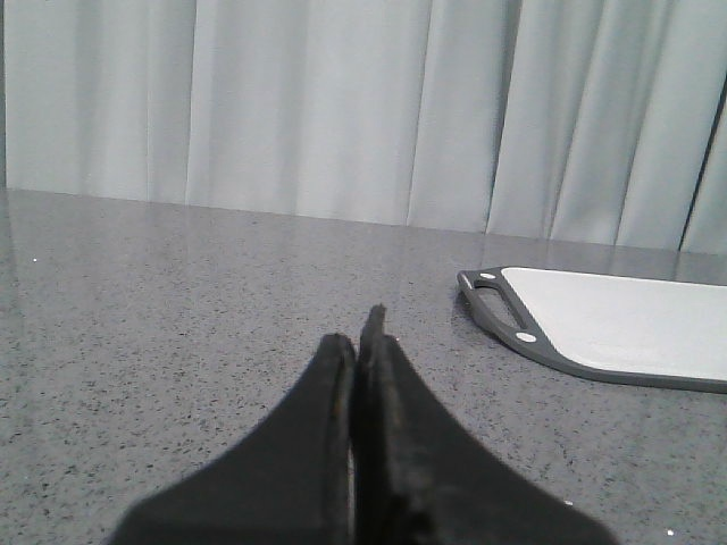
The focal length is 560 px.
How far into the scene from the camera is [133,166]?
77.5 cm

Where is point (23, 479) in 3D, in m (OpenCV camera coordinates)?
(-0.151, 0.103, 0.248)

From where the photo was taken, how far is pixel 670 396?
1.232 ft

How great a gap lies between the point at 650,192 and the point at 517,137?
205 mm

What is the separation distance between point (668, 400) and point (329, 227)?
0.470m

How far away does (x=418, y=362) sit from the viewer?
390 mm

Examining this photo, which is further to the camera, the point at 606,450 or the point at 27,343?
the point at 27,343

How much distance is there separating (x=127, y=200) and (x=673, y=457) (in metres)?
0.720

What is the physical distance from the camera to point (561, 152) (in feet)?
2.510

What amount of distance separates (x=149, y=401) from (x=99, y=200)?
55.0 centimetres

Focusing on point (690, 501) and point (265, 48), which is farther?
point (265, 48)

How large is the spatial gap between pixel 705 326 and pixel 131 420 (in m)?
0.467

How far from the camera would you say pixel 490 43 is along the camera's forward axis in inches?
28.31

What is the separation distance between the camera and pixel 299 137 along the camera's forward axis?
76.0cm

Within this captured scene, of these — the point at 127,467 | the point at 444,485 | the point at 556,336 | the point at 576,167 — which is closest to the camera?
the point at 444,485

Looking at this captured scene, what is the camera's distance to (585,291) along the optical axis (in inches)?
22.06

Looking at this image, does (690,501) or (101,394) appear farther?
(101,394)

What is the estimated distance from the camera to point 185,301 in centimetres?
46.0

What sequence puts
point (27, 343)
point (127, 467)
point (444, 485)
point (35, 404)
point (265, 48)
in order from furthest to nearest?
1. point (265, 48)
2. point (27, 343)
3. point (35, 404)
4. point (127, 467)
5. point (444, 485)

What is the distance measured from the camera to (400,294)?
0.521 metres

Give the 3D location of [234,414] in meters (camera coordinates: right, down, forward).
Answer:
(-0.072, 0.093, 0.310)

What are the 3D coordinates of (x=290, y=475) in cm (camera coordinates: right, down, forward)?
(-0.9, 2.7, 6.7)

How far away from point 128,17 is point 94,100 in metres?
0.118
